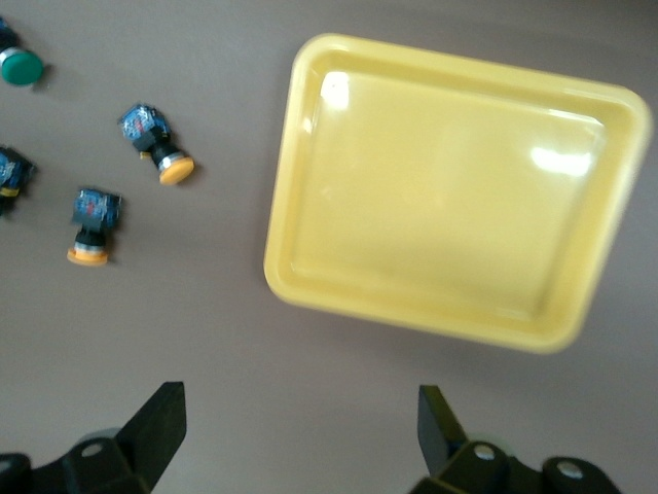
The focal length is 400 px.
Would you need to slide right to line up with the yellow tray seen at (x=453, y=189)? Yes.
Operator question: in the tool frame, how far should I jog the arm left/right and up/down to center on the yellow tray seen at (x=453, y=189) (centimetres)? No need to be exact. Right: 14 centimetres; up: 9 centimetres.
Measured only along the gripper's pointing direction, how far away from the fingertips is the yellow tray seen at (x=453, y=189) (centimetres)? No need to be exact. Approx. 26 centimetres.
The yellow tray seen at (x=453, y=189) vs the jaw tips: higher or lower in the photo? Higher.
